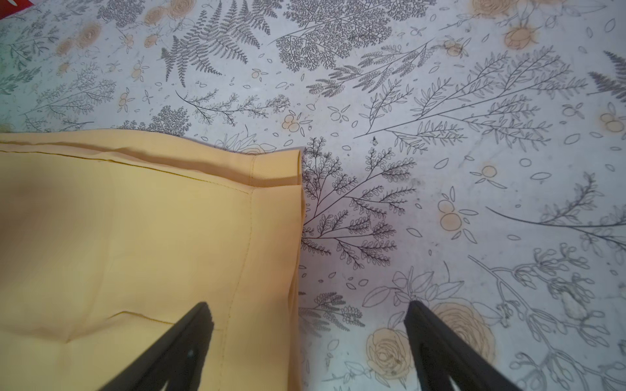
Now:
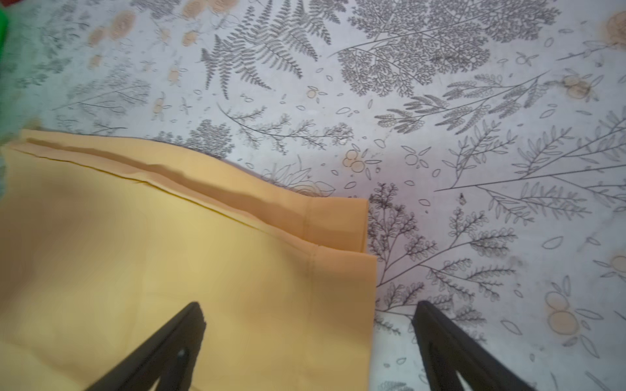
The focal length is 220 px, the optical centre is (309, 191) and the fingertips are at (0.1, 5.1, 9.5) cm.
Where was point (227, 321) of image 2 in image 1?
[181, 264]
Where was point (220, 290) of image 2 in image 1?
[178, 241]
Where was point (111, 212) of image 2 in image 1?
[78, 191]
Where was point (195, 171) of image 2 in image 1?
[156, 148]
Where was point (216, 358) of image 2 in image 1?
[171, 296]
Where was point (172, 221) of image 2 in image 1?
[134, 190]
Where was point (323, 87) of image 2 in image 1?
[265, 68]
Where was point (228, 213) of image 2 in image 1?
[181, 173]
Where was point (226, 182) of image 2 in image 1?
[183, 154]
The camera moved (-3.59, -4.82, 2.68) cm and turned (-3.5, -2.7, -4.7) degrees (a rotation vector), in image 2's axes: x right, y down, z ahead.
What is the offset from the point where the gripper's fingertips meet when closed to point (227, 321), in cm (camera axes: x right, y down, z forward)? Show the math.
Same point in image 1: (181, 264)
Lens distortion: small
Corrected for the turn = (181, 264) rotated by (3.5, 2.7, 4.7) degrees = (192, 238)
Parallax in y = 238 - 321 = -83 px
Pixels from centre = 238 - 191 = 47 px
Depth = (focal length × move down - pixels from centre × move ahead) / parallax = (220 × (-4.82) - 47 × 2.68) / (-83) = (-1060.4 - 125.96) / (-83) = -1186.36 / (-83) = 14.3 cm
Right of the camera ≈ -5.3 cm
Down from the camera ≈ 7.9 cm
From the fingertips = (right, down, depth) - fingertips = (-5.3, 7.9, 14.3) - (0.1, 5.1, 9.5) = (-5.4, 2.8, 4.8) cm
Between the fingers? no
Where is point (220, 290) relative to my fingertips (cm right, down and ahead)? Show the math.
Same point in image 1: (178, 241)
Lens distortion: small
Corrected for the turn = (178, 241) rotated by (3.5, 2.7, 4.7) degrees = (190, 216)
Parallax in y = 216 - 290 = -74 px
Pixels from centre = 216 - 191 = 25 px
Depth = (focal length × move down - pixels from centre × move ahead) / parallax = (220 × (-4.82) - 25 × 2.68) / (-74) = (-1060.4 - 67) / (-74) = -1127.4 / (-74) = 15.2 cm
Right of the camera ≈ -6.2 cm
Down from the camera ≈ 6.4 cm
From the fingertips = (right, down, depth) - fingertips = (-6.2, 6.4, 15.2) - (0.1, 5.1, 9.5) = (-6.3, 1.3, 5.7) cm
Between the fingers? no
